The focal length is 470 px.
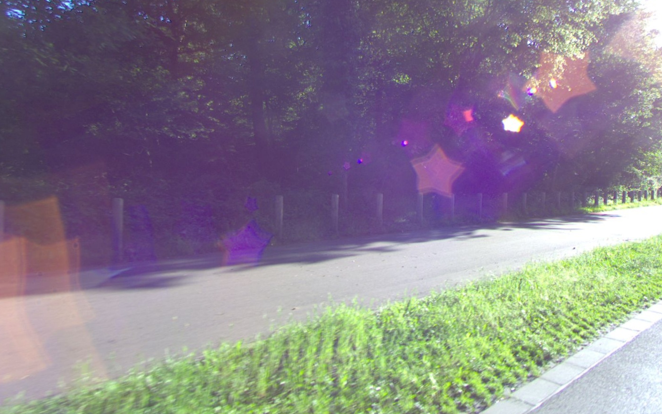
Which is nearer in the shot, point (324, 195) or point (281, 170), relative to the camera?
point (324, 195)

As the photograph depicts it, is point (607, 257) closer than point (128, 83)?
Yes

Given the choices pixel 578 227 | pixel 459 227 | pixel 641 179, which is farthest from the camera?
pixel 641 179

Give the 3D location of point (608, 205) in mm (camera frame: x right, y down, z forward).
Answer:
(13171, -99, 23058)

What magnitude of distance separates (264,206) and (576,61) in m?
16.3

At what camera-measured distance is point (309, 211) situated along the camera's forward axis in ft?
37.1

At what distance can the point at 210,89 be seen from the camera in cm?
1613

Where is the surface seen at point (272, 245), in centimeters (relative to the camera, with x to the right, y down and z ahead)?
(-111, 70, 879)

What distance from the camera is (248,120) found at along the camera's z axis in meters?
28.0

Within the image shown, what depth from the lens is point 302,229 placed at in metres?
10.3

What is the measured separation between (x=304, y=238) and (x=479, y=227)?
18.1 ft

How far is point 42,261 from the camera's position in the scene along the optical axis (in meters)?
6.50

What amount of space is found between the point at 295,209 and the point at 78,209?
493cm

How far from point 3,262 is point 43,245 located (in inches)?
28.2

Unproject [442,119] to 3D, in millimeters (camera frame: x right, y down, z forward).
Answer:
(3786, -2872, 16000)

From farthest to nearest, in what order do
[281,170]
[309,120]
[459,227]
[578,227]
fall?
[281,170]
[309,120]
[578,227]
[459,227]

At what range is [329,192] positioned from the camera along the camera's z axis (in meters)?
12.5

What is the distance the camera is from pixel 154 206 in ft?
31.0

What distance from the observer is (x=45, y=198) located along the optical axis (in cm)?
800

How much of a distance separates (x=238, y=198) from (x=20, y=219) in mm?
4233

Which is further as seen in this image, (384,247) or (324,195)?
(324,195)

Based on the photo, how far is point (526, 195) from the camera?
2111cm

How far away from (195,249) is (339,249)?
102 inches
